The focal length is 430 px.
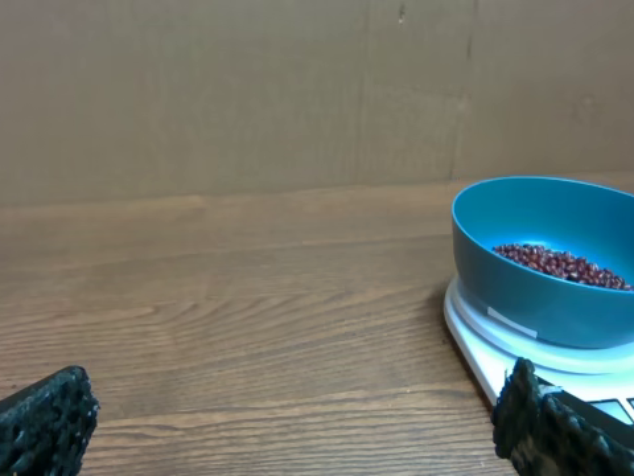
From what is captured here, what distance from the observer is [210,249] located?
473 mm

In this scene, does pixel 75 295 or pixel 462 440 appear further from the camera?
pixel 75 295

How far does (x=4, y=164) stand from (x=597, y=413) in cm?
66.7

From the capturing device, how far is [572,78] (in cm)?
61.4

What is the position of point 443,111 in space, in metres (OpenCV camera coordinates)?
(0.176, -0.177, 0.607)

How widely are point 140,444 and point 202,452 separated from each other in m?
0.041

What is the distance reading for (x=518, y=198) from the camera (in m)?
0.387

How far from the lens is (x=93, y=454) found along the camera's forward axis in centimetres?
25.9

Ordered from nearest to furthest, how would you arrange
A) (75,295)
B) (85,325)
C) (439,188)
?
(85,325)
(75,295)
(439,188)

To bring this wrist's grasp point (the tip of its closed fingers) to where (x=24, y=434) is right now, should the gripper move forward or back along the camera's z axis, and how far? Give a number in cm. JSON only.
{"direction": "back", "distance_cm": 2.4}

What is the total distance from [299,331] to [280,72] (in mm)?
346

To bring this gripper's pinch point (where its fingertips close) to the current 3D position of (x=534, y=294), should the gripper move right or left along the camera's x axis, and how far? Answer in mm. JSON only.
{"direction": "right", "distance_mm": 137}

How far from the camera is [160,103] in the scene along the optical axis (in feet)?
1.776

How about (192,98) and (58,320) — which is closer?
(58,320)

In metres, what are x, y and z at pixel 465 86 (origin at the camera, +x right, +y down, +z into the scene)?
(0.204, -0.208, 0.595)

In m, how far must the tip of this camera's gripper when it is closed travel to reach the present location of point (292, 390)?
0.225

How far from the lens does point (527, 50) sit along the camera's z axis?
58.5cm

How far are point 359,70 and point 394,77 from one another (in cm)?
4.8

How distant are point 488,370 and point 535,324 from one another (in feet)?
0.152

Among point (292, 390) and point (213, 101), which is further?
point (213, 101)

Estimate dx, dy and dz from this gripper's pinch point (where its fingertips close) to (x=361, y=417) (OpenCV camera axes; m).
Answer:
(0.033, 0.086, 0.194)

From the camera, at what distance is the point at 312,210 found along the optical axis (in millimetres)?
559

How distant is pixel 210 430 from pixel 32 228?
0.389 m

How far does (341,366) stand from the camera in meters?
0.328

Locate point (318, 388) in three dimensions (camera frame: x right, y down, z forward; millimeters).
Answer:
(1, 108, 309)

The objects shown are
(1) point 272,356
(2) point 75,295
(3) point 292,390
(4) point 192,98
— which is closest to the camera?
(3) point 292,390

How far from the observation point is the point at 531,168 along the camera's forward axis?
67.3cm
